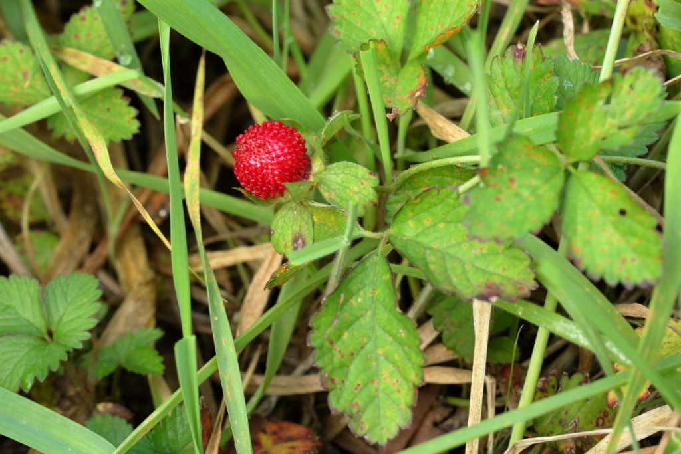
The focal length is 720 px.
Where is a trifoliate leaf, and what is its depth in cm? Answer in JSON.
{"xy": [368, 351], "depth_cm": 10.3}
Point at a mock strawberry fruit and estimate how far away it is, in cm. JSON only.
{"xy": [270, 159], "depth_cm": 10.5}
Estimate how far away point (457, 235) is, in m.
0.099
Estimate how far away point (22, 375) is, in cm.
11.7
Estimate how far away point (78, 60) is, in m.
0.140
